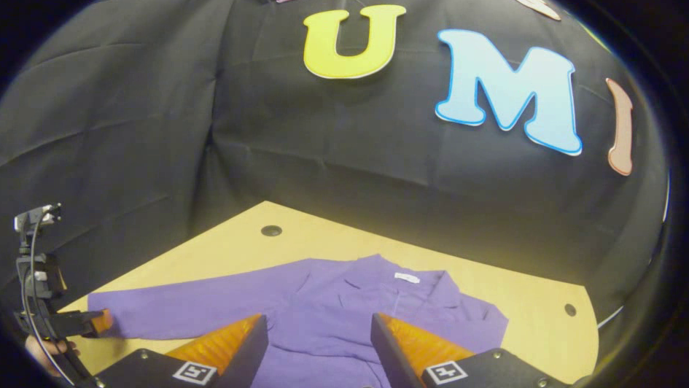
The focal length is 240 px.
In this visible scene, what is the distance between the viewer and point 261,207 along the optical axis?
2.318 feet

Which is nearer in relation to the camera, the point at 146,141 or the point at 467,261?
the point at 467,261

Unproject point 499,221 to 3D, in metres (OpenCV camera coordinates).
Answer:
(0.368, 0.063, 0.459)

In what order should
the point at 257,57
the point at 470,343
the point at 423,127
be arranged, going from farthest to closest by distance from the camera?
1. the point at 257,57
2. the point at 423,127
3. the point at 470,343

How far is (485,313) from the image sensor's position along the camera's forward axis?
313mm

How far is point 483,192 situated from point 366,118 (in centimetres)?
33.7

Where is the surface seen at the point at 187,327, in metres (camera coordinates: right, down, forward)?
(-0.239, 0.231, 0.242)

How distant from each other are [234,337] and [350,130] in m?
0.553

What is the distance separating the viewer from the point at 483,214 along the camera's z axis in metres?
0.474

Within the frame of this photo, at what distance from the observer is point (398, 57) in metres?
0.468

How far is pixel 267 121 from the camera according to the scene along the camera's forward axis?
670 millimetres

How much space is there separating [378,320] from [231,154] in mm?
800

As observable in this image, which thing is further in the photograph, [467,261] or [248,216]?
[248,216]

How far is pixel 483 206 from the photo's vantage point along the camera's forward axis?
1.543 feet

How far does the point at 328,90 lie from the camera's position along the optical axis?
567 mm

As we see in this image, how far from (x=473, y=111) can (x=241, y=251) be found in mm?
623

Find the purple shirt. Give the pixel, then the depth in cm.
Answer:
(323, 331), 29.4 cm

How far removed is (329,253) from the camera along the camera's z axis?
50.3 centimetres
